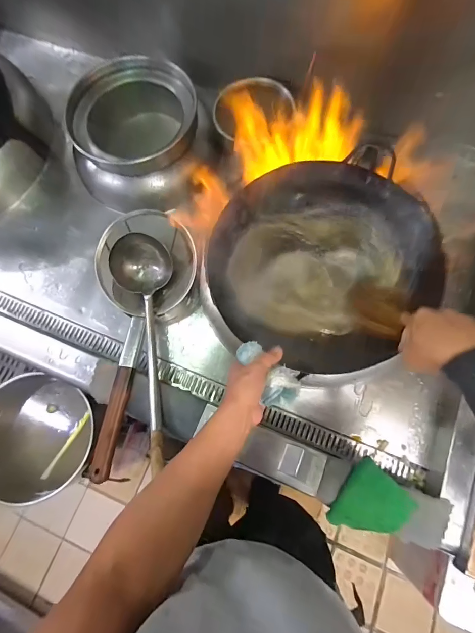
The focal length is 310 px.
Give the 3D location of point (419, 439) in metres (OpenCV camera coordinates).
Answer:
(0.387, 0.262, 0.660)

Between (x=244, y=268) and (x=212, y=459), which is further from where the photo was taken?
(x=244, y=268)

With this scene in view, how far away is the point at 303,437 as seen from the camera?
677 mm

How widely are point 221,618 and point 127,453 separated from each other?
0.920 m

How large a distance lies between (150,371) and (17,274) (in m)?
0.465

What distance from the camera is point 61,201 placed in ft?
3.004

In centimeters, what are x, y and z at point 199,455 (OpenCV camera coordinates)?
(-4.9, 17.9, 40.1)

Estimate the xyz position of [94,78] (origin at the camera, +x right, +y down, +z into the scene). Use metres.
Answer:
(-0.332, -0.550, 0.719)

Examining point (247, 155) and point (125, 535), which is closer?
point (125, 535)

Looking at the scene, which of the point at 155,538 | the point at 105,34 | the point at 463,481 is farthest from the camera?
the point at 105,34

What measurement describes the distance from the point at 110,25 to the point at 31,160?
836mm

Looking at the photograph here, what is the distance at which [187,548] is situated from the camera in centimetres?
36.2

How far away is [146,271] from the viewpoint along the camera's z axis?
2.458 ft

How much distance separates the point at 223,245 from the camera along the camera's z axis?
0.617m

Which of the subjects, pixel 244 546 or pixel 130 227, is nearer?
pixel 244 546

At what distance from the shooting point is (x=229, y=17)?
788mm

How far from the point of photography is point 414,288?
612 millimetres

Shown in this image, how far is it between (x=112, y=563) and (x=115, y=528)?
34mm

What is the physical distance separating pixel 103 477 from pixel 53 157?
85.1cm

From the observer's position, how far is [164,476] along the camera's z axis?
0.383 metres

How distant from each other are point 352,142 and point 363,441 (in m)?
0.626

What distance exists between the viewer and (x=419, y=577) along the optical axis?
0.952 m

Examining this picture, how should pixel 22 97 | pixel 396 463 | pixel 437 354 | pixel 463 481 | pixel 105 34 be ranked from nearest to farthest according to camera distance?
pixel 437 354 < pixel 463 481 < pixel 396 463 < pixel 22 97 < pixel 105 34
